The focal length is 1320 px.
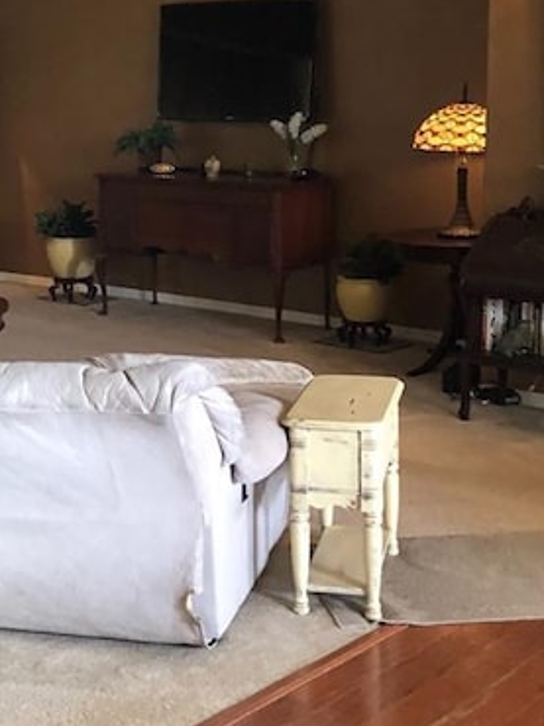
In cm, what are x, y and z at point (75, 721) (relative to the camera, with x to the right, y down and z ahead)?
(-47, 85, 324)

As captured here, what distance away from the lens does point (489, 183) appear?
5995 millimetres

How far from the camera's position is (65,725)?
322 cm

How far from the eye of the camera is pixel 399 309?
7.36 metres

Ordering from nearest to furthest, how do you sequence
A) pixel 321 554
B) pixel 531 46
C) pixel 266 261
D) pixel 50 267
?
pixel 321 554 → pixel 531 46 → pixel 266 261 → pixel 50 267

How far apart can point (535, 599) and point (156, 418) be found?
53.6 inches

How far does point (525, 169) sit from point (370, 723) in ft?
10.7

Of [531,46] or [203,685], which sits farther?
[531,46]

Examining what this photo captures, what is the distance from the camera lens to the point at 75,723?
3227 millimetres

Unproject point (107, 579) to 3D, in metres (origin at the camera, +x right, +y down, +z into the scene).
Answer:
(-0.44, 0.57, 3.52)

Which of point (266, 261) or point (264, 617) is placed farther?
point (266, 261)

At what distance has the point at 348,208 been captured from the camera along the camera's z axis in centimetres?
750

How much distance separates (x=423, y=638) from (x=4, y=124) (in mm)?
6443

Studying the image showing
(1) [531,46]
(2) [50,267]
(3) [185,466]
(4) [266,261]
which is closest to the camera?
(3) [185,466]

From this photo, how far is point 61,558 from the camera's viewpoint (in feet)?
11.6

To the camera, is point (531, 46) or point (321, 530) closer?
point (321, 530)

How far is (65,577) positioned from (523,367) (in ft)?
8.86

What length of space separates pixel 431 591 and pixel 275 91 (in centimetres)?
423

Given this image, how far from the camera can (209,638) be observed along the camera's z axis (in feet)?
11.7

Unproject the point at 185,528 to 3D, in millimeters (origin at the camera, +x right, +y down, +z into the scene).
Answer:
(-223, 421, 3425)

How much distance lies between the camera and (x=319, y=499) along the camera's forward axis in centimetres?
370

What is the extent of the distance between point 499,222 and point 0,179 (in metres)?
4.69

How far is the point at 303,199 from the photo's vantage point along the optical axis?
731 cm
